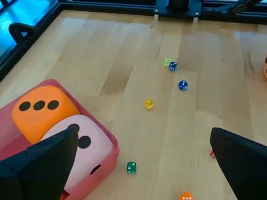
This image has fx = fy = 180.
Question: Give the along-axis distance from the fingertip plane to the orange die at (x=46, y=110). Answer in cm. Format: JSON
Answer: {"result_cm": 15.5}

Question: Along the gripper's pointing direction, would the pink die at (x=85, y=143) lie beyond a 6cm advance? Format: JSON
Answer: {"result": true}

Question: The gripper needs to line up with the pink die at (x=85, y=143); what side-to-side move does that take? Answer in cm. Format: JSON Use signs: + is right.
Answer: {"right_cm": -6.3}

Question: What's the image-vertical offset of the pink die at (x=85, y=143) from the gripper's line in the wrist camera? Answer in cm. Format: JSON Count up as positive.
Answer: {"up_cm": -7.6}

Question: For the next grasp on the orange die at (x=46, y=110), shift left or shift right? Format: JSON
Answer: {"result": "left"}

